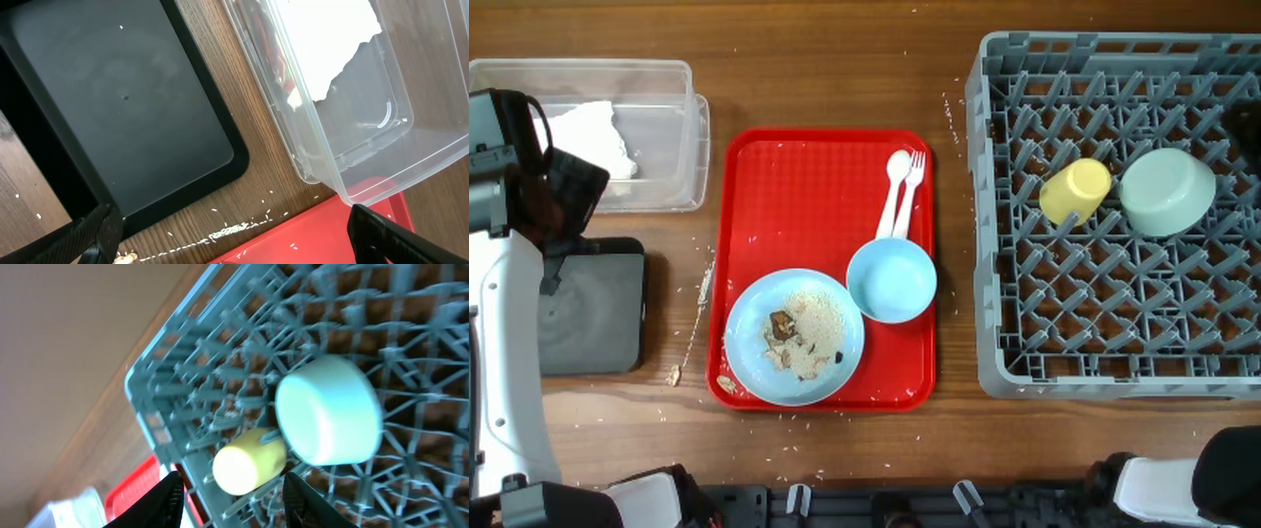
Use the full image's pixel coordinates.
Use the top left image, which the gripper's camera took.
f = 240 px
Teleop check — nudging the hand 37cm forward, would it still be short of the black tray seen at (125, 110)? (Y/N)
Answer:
N
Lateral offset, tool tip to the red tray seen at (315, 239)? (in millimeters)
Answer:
right: 112mm
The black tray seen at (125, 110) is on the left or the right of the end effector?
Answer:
left
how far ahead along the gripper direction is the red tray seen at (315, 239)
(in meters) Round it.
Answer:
approximately 0.16m
